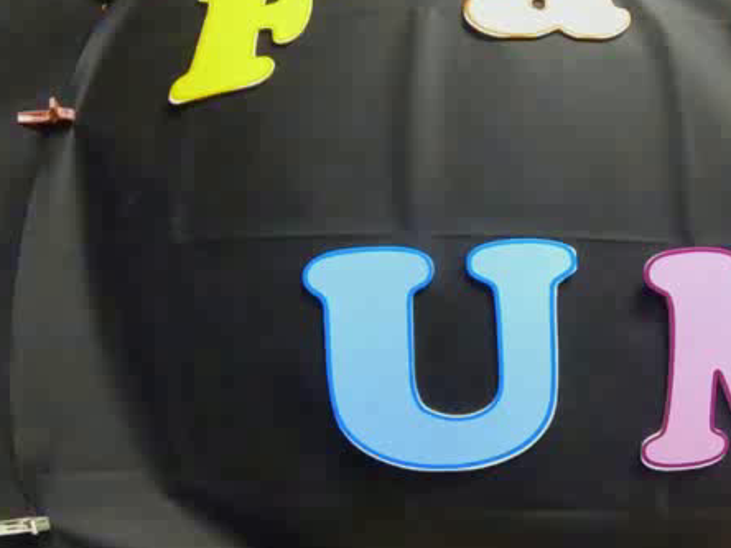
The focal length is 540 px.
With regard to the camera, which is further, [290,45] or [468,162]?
[290,45]

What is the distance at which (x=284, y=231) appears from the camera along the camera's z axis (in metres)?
0.69

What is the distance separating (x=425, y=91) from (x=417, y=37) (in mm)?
110

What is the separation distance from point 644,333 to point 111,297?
2.473 ft

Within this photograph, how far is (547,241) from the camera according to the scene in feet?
1.95

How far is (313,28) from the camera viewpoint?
2.363 ft

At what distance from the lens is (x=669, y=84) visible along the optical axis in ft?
1.90

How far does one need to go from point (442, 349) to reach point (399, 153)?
285mm

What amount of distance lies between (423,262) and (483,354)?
144 millimetres

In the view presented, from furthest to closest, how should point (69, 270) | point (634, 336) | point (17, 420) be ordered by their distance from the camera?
point (69, 270) → point (17, 420) → point (634, 336)

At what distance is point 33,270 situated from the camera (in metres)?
0.71

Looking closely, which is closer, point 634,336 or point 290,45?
point 634,336

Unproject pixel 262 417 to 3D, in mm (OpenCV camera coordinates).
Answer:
(-145, 215, 683)

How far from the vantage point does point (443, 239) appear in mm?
628

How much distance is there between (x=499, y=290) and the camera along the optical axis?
601mm

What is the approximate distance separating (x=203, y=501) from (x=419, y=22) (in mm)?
857

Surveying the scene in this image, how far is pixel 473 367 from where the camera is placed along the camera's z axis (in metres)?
0.60

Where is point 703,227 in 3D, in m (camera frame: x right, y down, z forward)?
(0.401, -0.077, 0.540)

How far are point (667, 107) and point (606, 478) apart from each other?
55.1 cm

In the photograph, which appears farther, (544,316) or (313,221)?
(313,221)

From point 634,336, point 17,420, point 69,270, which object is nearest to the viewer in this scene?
point 634,336

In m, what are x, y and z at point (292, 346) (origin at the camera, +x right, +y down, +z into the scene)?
(-0.096, 0.104, 0.673)

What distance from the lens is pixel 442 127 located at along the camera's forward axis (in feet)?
2.14
